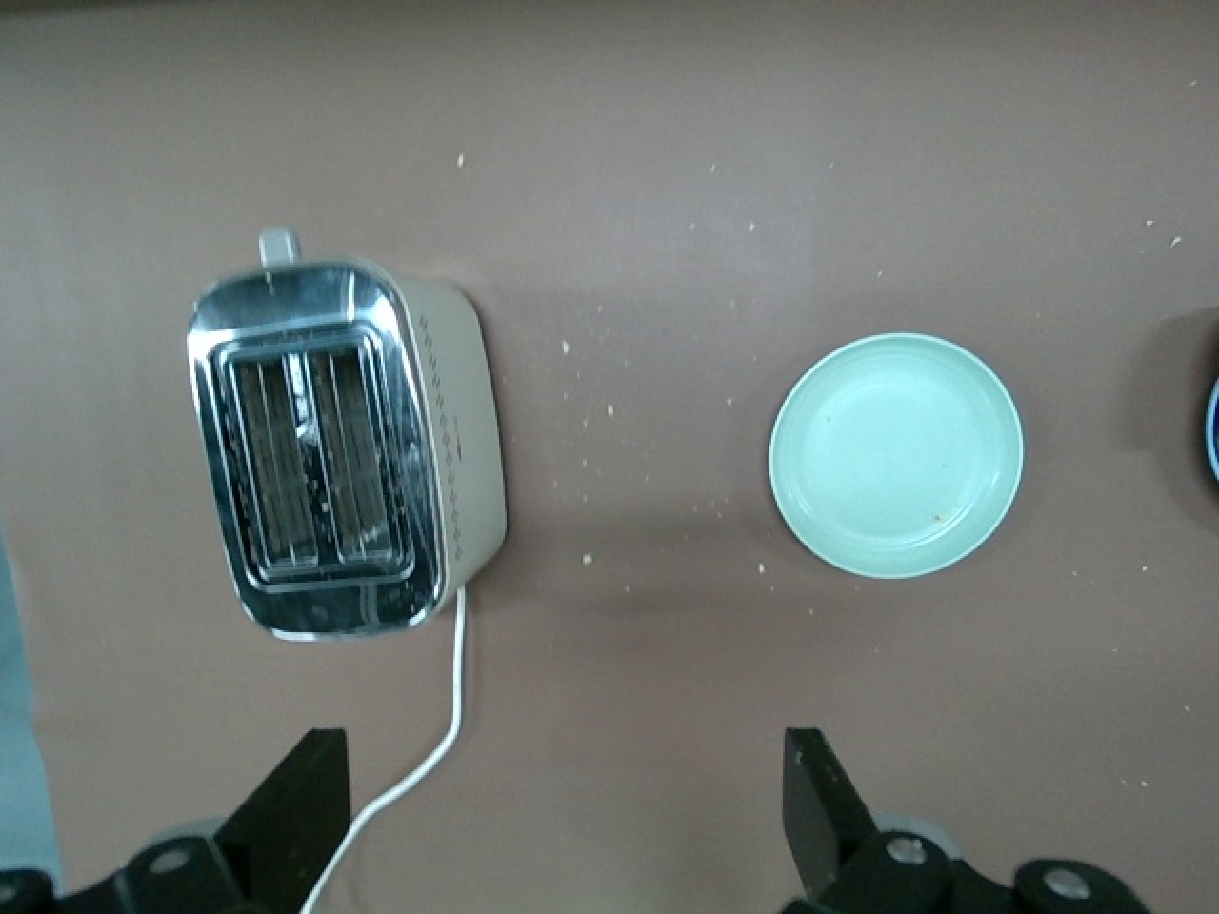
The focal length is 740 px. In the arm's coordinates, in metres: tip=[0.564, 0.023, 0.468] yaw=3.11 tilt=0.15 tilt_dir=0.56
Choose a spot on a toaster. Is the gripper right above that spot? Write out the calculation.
Toaster: at (339, 379)
Spot straight below the gripper: (675, 440)
Gap right in the picture ~ -0.223 m
Gap up in the picture ~ 0.064 m
Picture right, in the arm's axes = (cos(yaw), sin(yaw)) = (cos(3.11), sin(3.11)) = (-1.000, 0.032)
Picture up, in the arm's axes = (-sin(yaw), cos(yaw)) = (-0.032, -1.000)
Move = gap right * picture right + gap up * picture up = -0.223 * (-1.000, 0.032) + 0.064 * (-0.032, -1.000) = (0.221, -0.071) m
Target = tip + move = (0.564, 0.023) + (0.221, -0.071) = (0.785, -0.048) m
Distance to move = sqrt(0.221**2 + (-0.071)**2) = 0.232 m
Lined up (within 0.02 m)? 0.232 >= 0.02, so no
